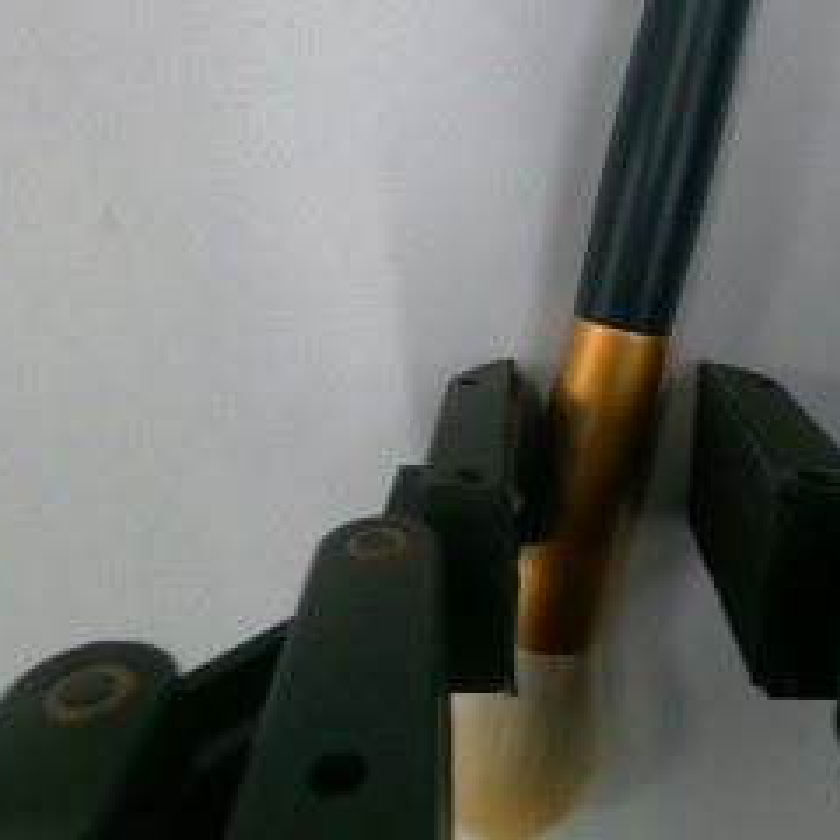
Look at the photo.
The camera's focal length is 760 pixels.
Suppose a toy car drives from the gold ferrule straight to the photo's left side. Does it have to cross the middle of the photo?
Yes
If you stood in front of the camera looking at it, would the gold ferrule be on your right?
No
